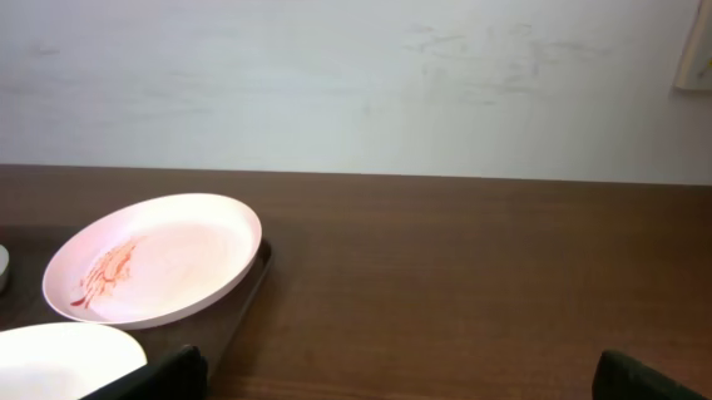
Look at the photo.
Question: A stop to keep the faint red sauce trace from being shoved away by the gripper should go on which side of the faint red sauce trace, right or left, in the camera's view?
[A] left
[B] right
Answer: A

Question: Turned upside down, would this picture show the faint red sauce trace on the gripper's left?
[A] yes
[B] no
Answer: B

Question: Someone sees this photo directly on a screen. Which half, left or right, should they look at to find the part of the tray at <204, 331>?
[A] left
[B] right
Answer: A

